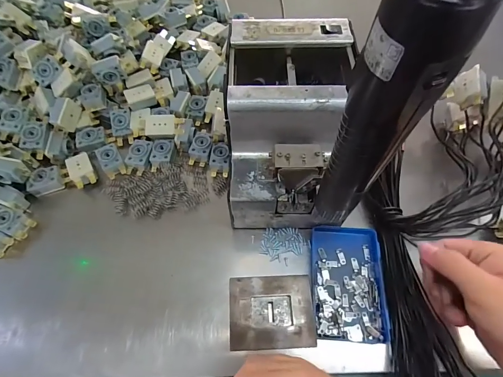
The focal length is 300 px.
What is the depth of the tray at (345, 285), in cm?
31.1
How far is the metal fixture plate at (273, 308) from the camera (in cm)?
29.2
